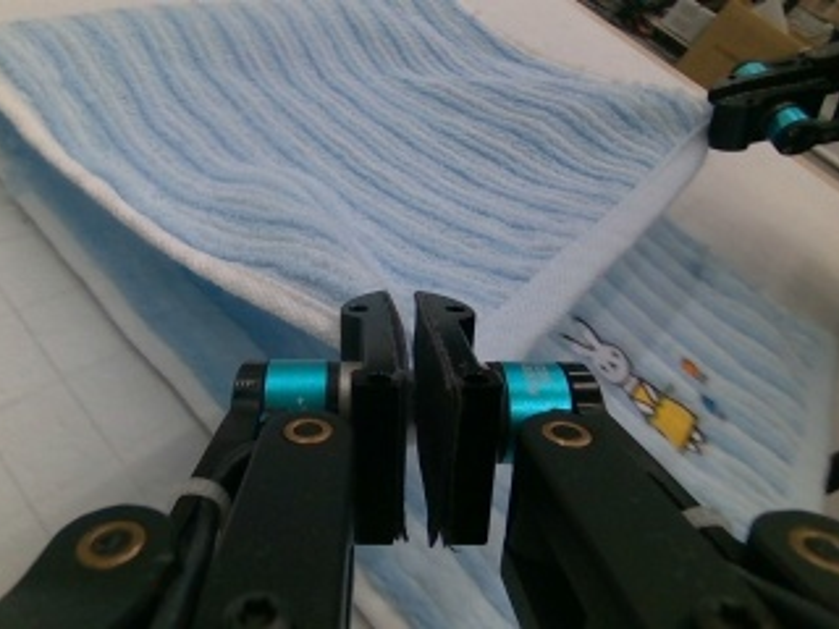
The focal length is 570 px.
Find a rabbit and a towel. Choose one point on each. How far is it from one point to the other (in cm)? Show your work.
Rabbit: at (667, 415), depth ≈ 20.3 cm
Towel: at (271, 158), depth ≈ 21.0 cm
Difference in the image plane ≈ 17.1 cm
Depth difference = 21.0 - 20.3 = 0.7 cm
Total distance = √(difference in the image plane² + depth difference²) = √(17.1² + 0.7²) = 17.1 cm
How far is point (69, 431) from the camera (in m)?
0.131
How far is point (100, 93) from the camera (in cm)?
19.4
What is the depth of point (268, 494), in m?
0.060
